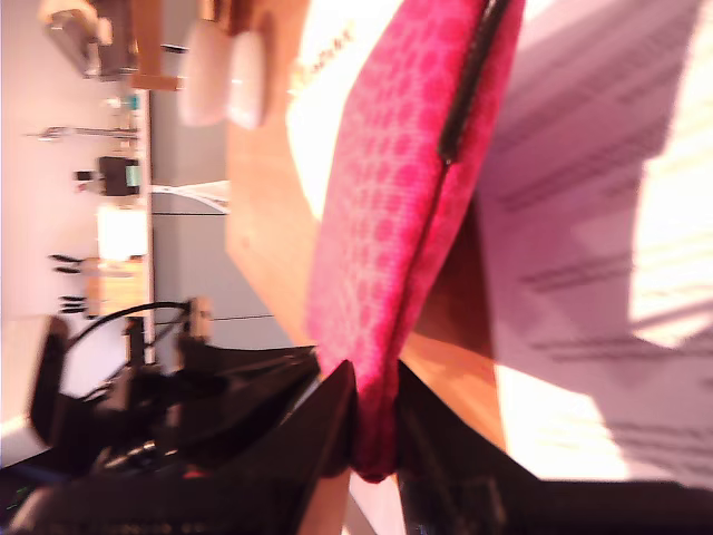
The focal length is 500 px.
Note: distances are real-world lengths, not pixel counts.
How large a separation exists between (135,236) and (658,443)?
284.8 centimetres

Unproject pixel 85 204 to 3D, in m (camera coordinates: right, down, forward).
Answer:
(-1.519, -0.359, 2.763)

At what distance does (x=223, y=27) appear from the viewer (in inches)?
28.26

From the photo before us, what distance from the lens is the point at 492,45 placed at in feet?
0.340

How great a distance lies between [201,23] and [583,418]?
0.639 metres

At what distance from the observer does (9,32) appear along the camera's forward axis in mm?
2482

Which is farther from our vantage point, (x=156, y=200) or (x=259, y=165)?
(x=156, y=200)

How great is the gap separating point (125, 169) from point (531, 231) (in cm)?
291.6

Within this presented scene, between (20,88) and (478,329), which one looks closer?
(478,329)

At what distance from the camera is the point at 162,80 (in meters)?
1.134

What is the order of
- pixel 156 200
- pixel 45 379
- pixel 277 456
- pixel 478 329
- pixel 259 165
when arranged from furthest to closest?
pixel 156 200
pixel 259 165
pixel 45 379
pixel 478 329
pixel 277 456

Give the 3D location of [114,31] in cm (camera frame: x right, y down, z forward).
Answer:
(-119.8, -114.5, 242.8)

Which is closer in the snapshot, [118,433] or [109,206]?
[118,433]

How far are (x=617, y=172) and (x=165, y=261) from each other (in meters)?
2.653

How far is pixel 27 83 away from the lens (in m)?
2.555

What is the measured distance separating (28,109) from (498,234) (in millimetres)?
3071

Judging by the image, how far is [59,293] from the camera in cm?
279.8

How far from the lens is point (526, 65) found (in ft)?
0.630

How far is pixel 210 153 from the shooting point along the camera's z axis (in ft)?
8.388

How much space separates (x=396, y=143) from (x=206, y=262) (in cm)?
266.0

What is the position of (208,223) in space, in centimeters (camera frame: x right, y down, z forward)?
(-80.2, -24.3, 260.9)

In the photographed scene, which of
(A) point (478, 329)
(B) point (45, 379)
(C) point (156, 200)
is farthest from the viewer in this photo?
(C) point (156, 200)

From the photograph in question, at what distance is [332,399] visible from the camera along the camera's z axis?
105mm
